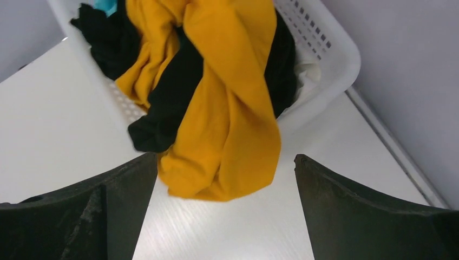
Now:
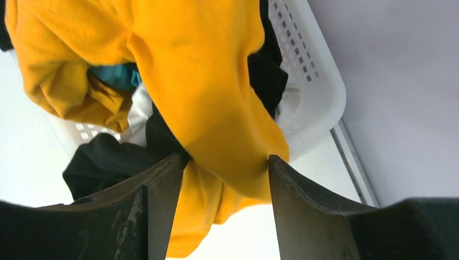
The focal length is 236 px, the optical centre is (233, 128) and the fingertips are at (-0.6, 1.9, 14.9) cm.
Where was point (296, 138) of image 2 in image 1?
[318, 96]
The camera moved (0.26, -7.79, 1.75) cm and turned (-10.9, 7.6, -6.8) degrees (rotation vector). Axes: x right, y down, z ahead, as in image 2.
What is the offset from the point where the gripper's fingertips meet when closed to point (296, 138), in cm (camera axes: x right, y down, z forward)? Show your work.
Match in image 1: (318, 96)
Lens distortion: small
Corrected for the turn = (318, 96) rotated by (10.9, -7.6, 6.8) degrees = (293, 59)
Shift in y = 59 - 138 = -79 px
Pixels from centre = 59 - 128 = -69 px
Depth = (focal length · move down - pixels from centre · move ahead) / shift = (236 · (-7.79) - (-69) · 1.75) / (-79) = (-1838.44 - (-120.75)) / (-79) = -1717.69 / (-79) = 21.7 cm
Right of the camera = (x - centre x) · depth / focal length = (296 - 233) · 21.7 / 236 = 5.8 cm
Down from the camera = (y - centre y) · depth / focal length = (138 - 128) · 21.7 / 236 = 0.9 cm
From the fingertips = (right, down, depth) - fingertips = (5.8, 0.9, 21.7) - (-0.6, 1.9, 14.9) = (6.4, -1.0, 6.8) cm
Between the fingers? no
